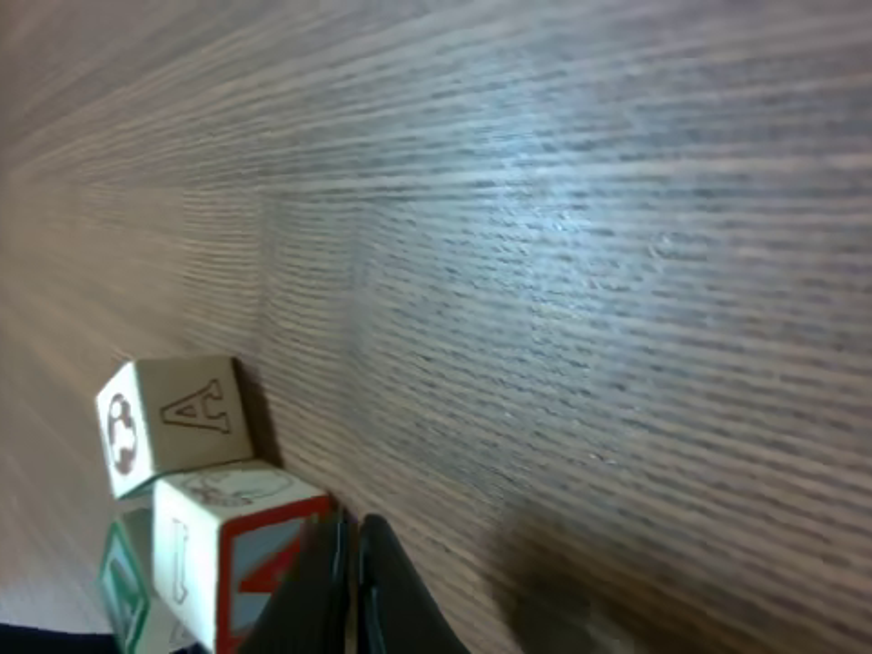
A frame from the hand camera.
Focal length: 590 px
Query: distance camera the cube at 173,427
[A] 9.4 centimetres [B] 22.8 centimetres [C] 14.7 centimetres [D] 35.4 centimetres
Result: C
Query: width of the cube at 173,427?
[A] 3.9 centimetres [B] 1.9 centimetres
Result: A
